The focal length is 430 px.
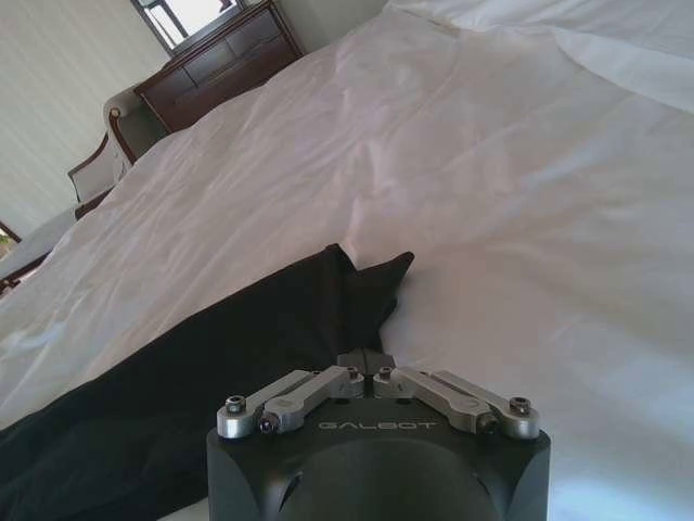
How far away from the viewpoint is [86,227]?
107.7 centimetres

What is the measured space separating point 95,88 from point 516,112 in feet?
12.561

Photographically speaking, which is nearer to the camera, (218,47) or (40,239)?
(218,47)

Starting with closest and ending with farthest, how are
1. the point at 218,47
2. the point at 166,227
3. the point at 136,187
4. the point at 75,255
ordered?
the point at 166,227, the point at 75,255, the point at 136,187, the point at 218,47

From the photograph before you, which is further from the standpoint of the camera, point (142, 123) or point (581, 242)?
point (142, 123)

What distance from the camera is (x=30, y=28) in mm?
3102

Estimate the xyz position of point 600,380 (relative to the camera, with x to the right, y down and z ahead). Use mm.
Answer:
(121, 55, 198)

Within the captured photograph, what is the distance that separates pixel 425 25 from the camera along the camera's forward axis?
0.944 m

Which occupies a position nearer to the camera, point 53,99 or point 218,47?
point 218,47

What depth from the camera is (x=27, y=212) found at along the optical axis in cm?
385.7

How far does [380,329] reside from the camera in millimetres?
299

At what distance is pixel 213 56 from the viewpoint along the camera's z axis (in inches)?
112.81

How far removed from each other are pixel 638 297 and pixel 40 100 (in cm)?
427.0

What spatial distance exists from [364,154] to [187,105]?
292.3 centimetres

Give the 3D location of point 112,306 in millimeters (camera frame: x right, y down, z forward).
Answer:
(-309, 57, 569)

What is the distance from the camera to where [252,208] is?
0.600 meters

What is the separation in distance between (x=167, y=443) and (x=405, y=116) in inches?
17.51

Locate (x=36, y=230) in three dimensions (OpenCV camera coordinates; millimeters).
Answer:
(-2611, -285, 3601)

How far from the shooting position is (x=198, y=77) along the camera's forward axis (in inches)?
115.40

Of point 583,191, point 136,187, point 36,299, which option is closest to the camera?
point 583,191

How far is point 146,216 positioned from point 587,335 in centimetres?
82.3

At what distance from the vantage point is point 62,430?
1.112 feet
